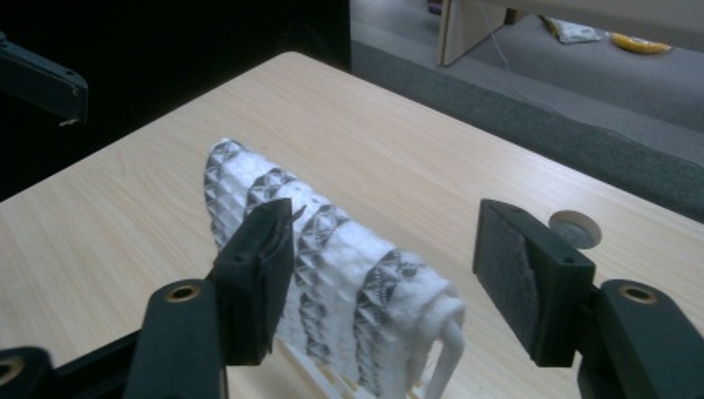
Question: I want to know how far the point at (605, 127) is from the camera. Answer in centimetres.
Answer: 137.4 cm

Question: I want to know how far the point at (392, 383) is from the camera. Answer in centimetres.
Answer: 16.0 cm

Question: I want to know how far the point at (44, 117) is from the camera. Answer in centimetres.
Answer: 90.0 cm

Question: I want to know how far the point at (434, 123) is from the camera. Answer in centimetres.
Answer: 49.2 cm

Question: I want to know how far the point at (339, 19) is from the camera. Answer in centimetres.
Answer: 140.1 cm

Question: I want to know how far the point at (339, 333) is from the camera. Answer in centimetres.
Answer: 17.2 cm

